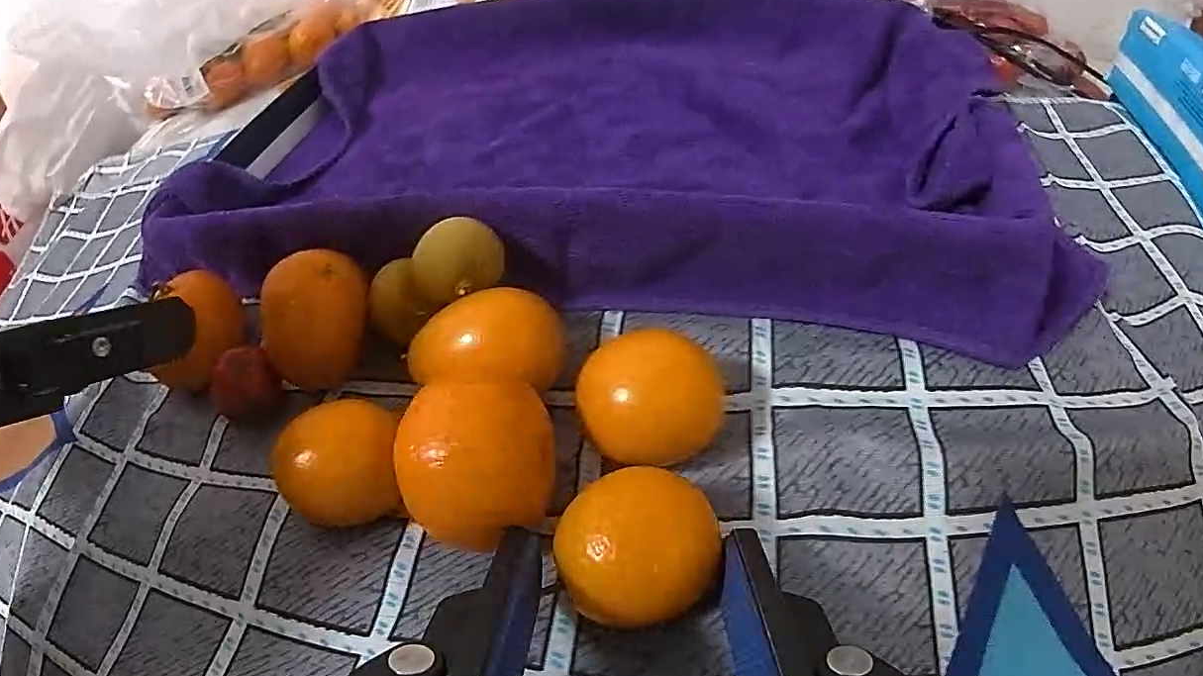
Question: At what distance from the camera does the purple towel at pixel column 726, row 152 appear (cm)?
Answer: Roughly 21.8 centimeters.

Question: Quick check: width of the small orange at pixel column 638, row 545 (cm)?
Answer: My estimate is 3.0 centimeters.

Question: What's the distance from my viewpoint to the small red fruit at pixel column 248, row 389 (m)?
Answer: Around 0.159 meters.

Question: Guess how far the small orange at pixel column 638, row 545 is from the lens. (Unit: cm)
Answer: 10.2 centimeters from the camera.

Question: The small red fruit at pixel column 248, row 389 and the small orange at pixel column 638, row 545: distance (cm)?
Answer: Roughly 13.3 centimeters in a straight line.

